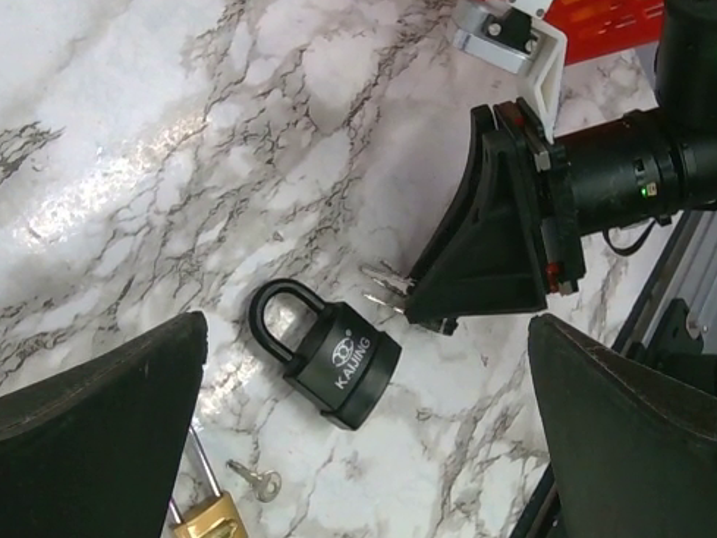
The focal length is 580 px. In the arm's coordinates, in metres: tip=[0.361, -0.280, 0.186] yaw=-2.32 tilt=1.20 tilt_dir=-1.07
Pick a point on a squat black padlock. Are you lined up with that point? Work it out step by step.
Squat black padlock: pixel (342, 365)
Going straight down, the gripper lands at: (160, 350)
Error right in the image ≈ 0.087 m
Error up in the image ≈ -0.007 m
Image right, in the arm's axes = (cos(yaw), sin(yaw)) = (cos(-2.32), sin(-2.32)) = (-0.681, -0.732)
Image up, in the arm's axes = (-sin(yaw), cos(yaw)) = (0.732, -0.681)
Move = error right × image right + error up × image up = 0.087 × (-0.681, -0.732) + (-0.007) × (0.732, -0.681) = (-0.064, -0.059) m
New position = tip + move = (0.361, -0.280) + (-0.064, -0.059) = (0.297, -0.339) m
Length of the move = √((-0.064)² + (-0.059)²) = 0.087 m
Lined up (within 0.02 m)? 0.087 ≥ 0.02, so no
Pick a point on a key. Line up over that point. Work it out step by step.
Key: pixel (266, 483)
Going straight down, the gripper lands at: (160, 350)
Error right in the image ≈ 0.060 m
Error up in the image ≈ -0.067 m
Image right, in the arm's axes = (cos(yaw), sin(yaw)) = (cos(-2.32), sin(-2.32)) = (-0.681, -0.732)
Image up, in the arm's axes = (-sin(yaw), cos(yaw)) = (0.732, -0.681)
Move = error right × image right + error up × image up = 0.060 × (-0.681, -0.732) + (-0.067) × (0.732, -0.681) = (-0.090, 0.002) m
New position = tip + move = (0.361, -0.280) + (-0.090, 0.002) = (0.271, -0.278) m
Length of the move = √((-0.090)² + 0.002²) = 0.090 m
Lined up to begin with (within 0.02 m)? 0.090 ≥ 0.02, so no
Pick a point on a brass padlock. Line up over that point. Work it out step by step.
Brass padlock: pixel (211, 534)
Going straight down, the gripper lands at: (160, 350)
Error right in the image ≈ 0.027 m
Error up in the image ≈ -0.085 m
Image right, in the arm's axes = (cos(yaw), sin(yaw)) = (cos(-2.32), sin(-2.32)) = (-0.681, -0.732)
Image up, in the arm's axes = (-sin(yaw), cos(yaw)) = (0.732, -0.681)
Move = error right × image right + error up × image up = 0.027 × (-0.681, -0.732) + (-0.085) × (0.732, -0.681) = (-0.081, 0.038) m
New position = tip + move = (0.361, -0.280) + (-0.081, 0.038) = (0.280, -0.242) m
Length of the move = √((-0.081)² + 0.038²) = 0.089 m
Lined up to begin with (within 0.02 m)? 0.089 ≥ 0.02, so no
